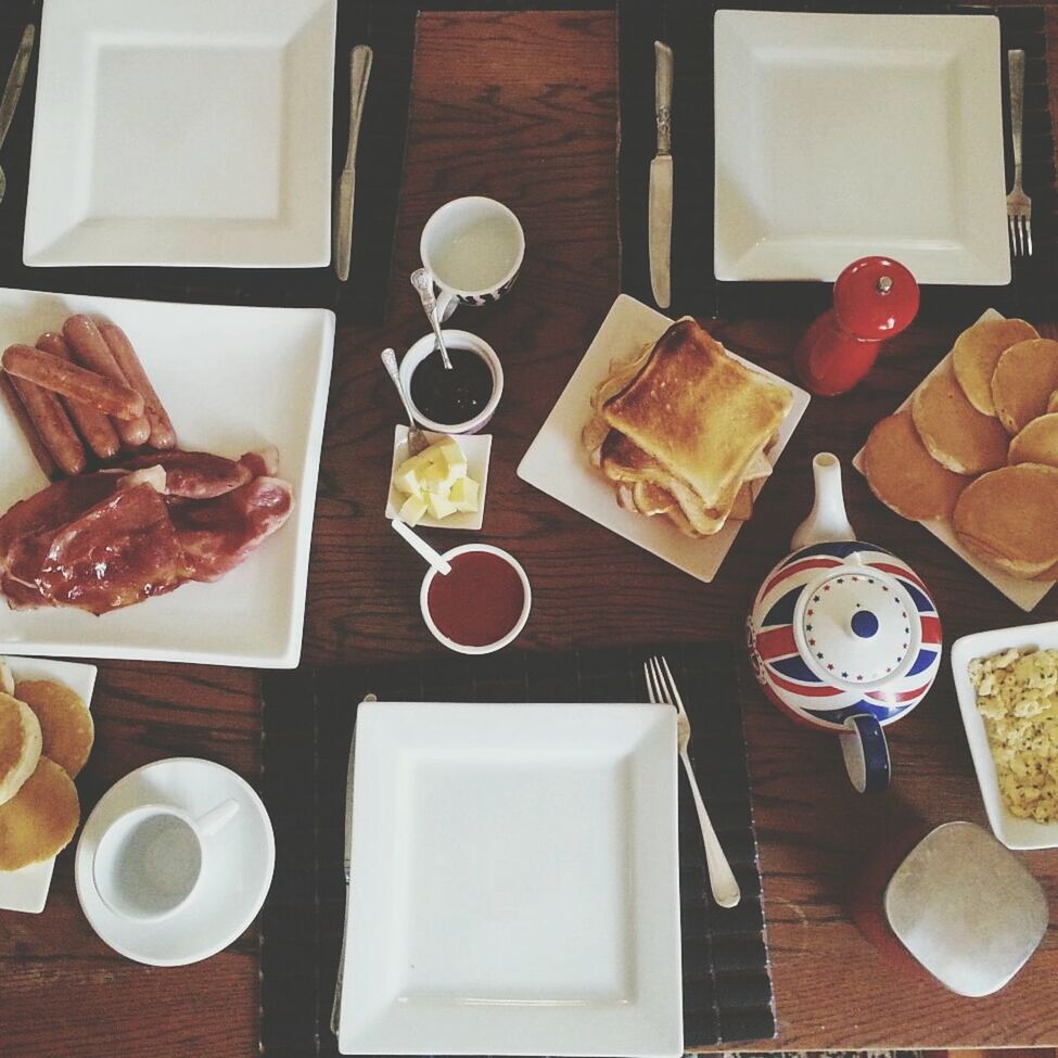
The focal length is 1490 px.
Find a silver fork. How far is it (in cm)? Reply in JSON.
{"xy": [710, 839], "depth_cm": 109.1}
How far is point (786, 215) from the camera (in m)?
1.181
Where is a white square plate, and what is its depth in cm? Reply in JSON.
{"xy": [858, 145], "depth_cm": 119.3}
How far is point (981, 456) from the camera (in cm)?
111.3
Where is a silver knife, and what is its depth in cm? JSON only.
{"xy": [347, 879], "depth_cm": 109.8}
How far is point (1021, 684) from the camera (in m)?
1.071
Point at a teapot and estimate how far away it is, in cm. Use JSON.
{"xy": [844, 635], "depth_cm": 100.3}
